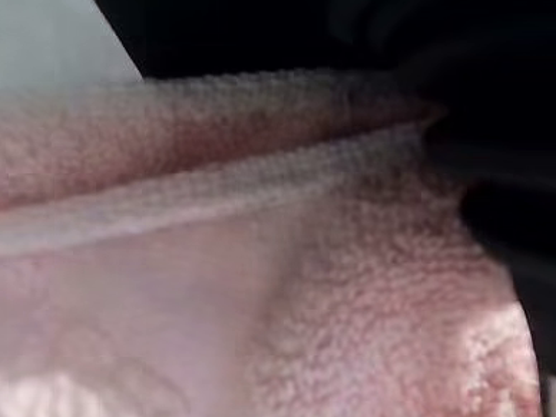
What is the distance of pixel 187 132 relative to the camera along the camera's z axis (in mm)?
107

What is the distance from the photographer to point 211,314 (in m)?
0.113

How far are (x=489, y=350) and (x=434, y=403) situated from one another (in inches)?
0.71

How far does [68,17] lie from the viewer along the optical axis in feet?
0.445

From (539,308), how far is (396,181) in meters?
0.040

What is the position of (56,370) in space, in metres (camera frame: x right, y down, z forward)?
(-0.058, 0.044, 0.124)

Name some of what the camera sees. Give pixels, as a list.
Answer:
- cloth [346,373]

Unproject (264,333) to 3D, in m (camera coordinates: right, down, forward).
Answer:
(-0.003, 0.030, 0.107)

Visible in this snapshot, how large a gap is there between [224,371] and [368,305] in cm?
4.2

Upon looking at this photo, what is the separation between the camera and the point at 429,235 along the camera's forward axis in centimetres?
9.3

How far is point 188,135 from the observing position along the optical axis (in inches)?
4.22

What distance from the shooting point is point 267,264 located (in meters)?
0.106

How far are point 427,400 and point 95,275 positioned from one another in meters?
0.088

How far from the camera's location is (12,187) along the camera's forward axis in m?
0.123

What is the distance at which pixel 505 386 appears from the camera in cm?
9.0

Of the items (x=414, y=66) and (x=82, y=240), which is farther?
(x=82, y=240)

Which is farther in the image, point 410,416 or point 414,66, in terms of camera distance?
point 410,416

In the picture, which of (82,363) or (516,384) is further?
(82,363)
